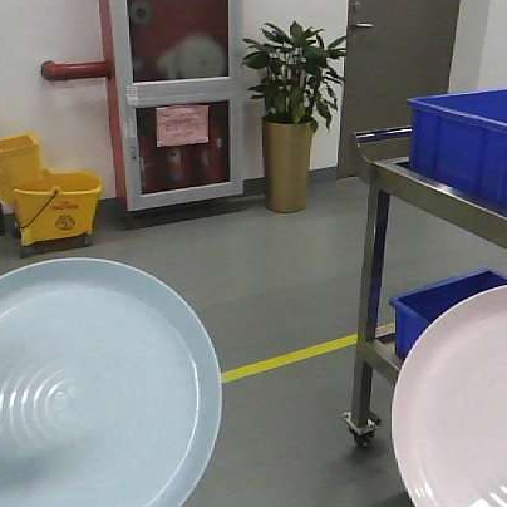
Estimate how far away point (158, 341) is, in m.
0.41
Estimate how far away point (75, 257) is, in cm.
40.7
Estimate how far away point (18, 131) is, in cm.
321.4
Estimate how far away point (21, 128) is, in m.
3.21
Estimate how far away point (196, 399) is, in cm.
40.0
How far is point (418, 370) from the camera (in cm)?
40.3
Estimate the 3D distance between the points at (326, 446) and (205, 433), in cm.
159.0
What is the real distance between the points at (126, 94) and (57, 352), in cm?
294.0
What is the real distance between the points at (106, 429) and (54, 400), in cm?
3.7
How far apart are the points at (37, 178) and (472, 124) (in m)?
2.31
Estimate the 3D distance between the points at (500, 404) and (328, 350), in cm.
195.1
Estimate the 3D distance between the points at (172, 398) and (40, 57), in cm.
319.6
